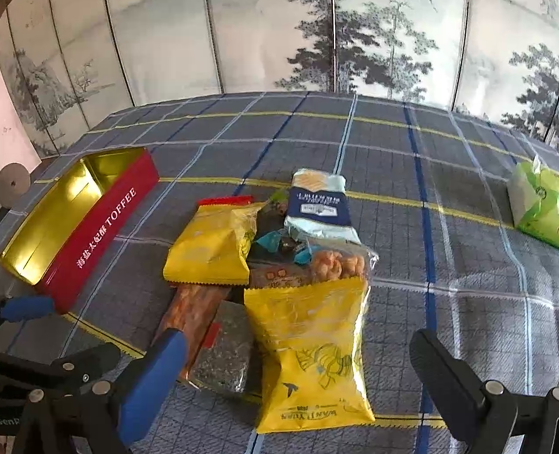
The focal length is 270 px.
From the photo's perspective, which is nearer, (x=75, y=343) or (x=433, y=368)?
(x=433, y=368)

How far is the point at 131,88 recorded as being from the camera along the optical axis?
1.088 meters

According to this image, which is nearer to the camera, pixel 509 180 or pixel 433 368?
pixel 433 368

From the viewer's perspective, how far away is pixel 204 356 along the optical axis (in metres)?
0.155

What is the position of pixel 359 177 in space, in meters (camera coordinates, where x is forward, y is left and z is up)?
(0.309, -0.094, 0.060)

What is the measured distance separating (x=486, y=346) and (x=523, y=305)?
64 mm

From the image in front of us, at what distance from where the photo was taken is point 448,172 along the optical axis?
12.17 inches

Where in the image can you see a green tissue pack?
(553,213)

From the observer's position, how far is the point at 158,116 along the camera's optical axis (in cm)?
57.4

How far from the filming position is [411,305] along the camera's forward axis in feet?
0.617

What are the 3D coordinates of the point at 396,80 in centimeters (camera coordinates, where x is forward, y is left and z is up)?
(85.3, -43.1, 56.8)

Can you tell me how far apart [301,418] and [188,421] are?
0.262 feet

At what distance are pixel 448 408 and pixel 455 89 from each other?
45.58 inches

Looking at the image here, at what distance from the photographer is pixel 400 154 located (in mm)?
344

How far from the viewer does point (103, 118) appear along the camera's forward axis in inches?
49.37

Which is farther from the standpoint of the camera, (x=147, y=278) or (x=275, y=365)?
(x=147, y=278)

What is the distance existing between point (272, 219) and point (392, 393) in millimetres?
177

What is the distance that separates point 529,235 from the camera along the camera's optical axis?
21.9 centimetres
